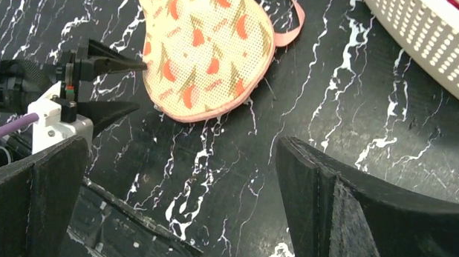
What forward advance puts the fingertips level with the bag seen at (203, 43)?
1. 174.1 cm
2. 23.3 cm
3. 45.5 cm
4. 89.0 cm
2
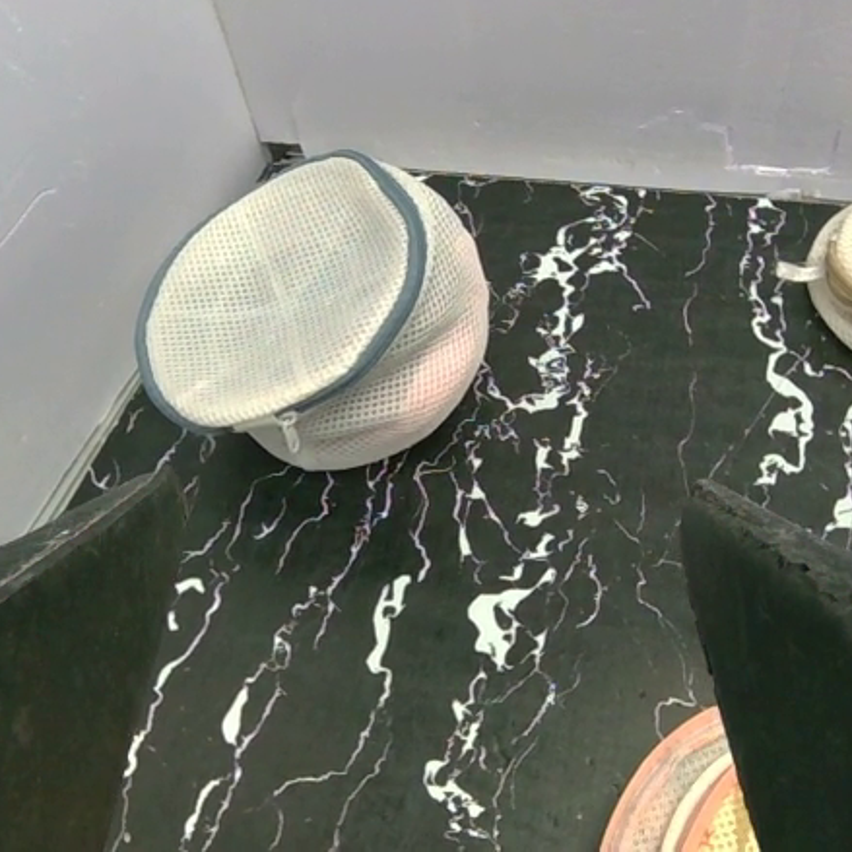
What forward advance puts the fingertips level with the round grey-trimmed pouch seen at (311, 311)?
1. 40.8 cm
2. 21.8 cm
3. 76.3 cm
2
